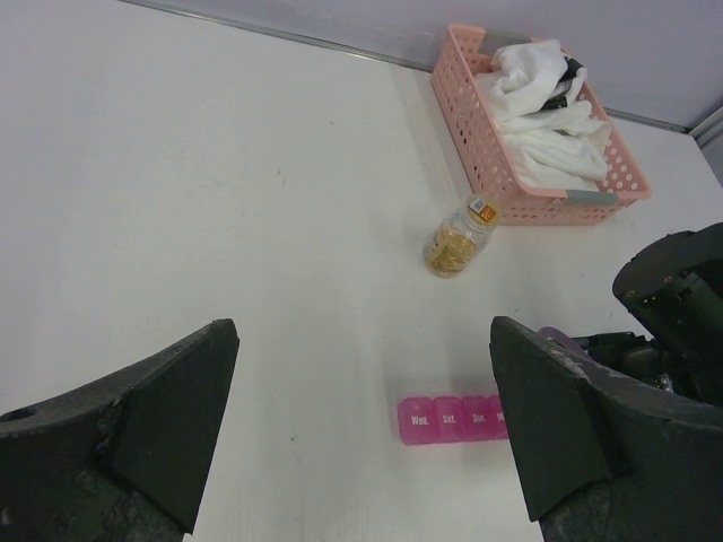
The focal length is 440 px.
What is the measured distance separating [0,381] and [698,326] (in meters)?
0.456

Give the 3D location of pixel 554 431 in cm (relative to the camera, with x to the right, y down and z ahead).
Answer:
(4.2, 3.6, 9.8)

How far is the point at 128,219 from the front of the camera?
409 mm

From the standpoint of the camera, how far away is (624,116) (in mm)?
802

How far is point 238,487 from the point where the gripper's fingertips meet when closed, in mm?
253

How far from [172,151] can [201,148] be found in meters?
0.030

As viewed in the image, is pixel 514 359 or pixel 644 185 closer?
pixel 514 359

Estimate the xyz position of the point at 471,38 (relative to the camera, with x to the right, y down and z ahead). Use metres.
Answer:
(0.144, -0.323, 0.611)

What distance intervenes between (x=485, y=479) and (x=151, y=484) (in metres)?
0.366

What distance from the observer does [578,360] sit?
4.03 inches

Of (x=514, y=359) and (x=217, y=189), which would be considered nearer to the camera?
(x=514, y=359)

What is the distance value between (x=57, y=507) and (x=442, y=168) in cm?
55.3

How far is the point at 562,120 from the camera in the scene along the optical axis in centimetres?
56.7

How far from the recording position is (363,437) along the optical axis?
1.239 feet

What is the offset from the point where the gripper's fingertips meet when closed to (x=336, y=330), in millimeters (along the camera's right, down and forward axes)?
(-28, 38, 269)

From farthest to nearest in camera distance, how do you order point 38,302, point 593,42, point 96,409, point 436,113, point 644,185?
point 593,42 > point 436,113 > point 644,185 > point 38,302 > point 96,409

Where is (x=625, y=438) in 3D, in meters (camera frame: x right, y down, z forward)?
(0.042, 0.027, 0.071)

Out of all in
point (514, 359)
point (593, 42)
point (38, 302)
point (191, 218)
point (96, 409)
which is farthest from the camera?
point (593, 42)

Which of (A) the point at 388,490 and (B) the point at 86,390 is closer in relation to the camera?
(B) the point at 86,390

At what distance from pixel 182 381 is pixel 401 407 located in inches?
11.96

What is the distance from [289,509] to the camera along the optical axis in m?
0.335

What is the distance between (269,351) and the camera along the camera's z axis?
1.277 ft

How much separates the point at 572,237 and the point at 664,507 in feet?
1.874

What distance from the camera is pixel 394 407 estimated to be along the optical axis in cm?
39.9

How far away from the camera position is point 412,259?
487 mm

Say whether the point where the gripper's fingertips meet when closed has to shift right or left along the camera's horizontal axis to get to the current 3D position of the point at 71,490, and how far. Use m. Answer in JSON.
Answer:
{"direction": "left", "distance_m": 0.043}

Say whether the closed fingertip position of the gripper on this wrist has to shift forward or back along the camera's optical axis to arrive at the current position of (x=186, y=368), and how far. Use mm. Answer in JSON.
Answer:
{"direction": "back", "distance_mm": 42}
